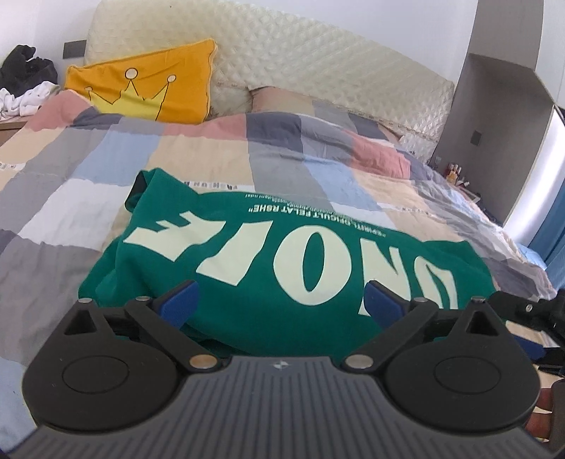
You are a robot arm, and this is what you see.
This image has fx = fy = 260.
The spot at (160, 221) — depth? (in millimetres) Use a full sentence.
Along the camera's viewing axis, the spot at (160, 221) is 251 mm out.
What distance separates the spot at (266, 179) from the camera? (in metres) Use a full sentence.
Measured from the camera, the spot at (266, 179) is 0.587 m away.
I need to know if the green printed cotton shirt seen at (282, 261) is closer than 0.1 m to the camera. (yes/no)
No.
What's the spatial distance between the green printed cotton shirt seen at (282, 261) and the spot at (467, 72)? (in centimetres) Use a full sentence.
In the real scene, the green printed cotton shirt seen at (282, 261) and the spot at (467, 72) are separated by 159.6 cm, point to point.
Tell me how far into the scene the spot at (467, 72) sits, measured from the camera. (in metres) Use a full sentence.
The estimated depth of the spot at (467, 72) from the camera is 1.050 m.
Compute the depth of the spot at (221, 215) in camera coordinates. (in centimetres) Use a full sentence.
In camera coordinates, the spot at (221, 215) has a depth of 29.2 cm.
